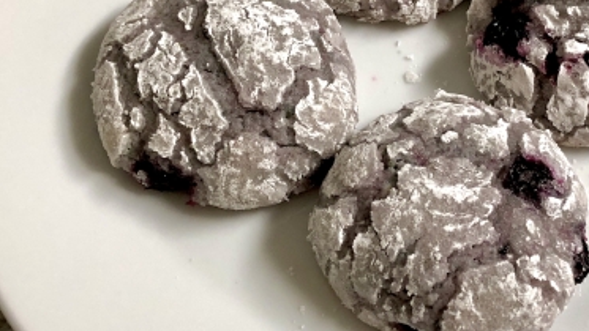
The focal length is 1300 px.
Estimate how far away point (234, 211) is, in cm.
30.2
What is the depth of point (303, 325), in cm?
29.0
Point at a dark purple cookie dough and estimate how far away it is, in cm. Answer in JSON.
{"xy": [452, 226], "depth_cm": 28.0}
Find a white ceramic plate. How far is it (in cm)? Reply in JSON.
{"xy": [255, 276], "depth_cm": 29.5}
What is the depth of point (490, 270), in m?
0.277
